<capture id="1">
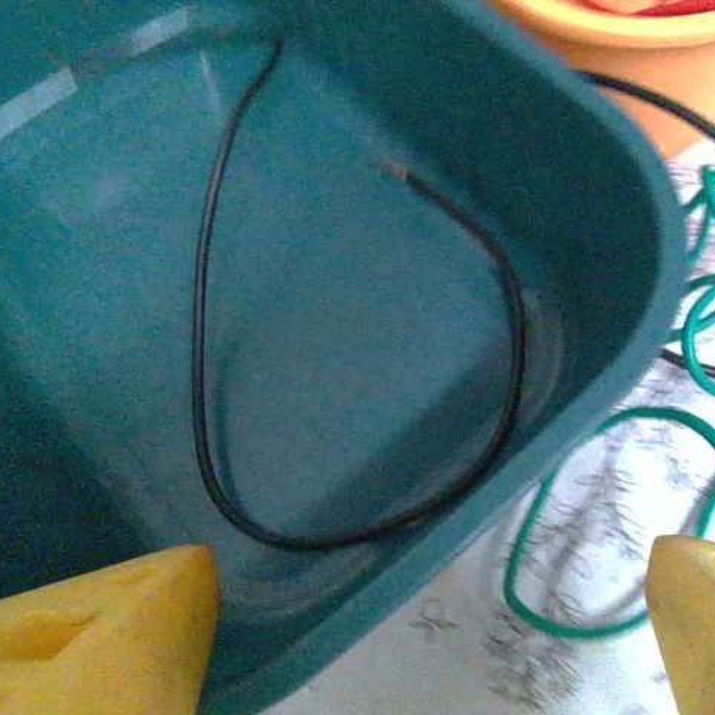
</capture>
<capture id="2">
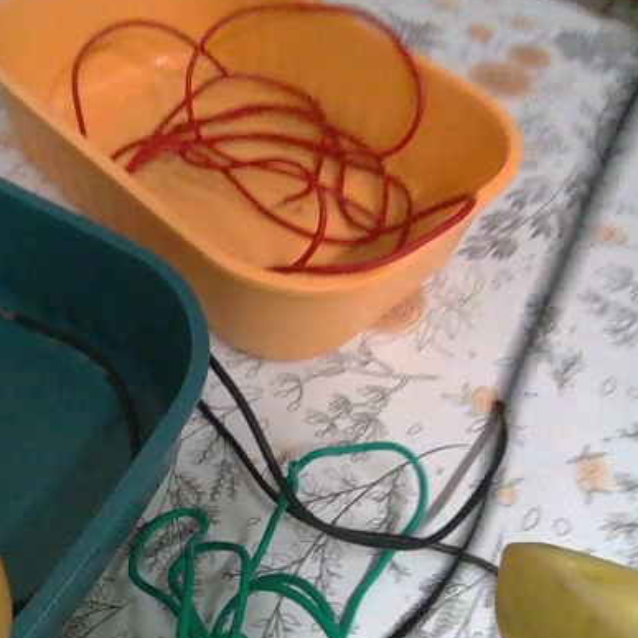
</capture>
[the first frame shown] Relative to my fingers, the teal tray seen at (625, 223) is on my right.
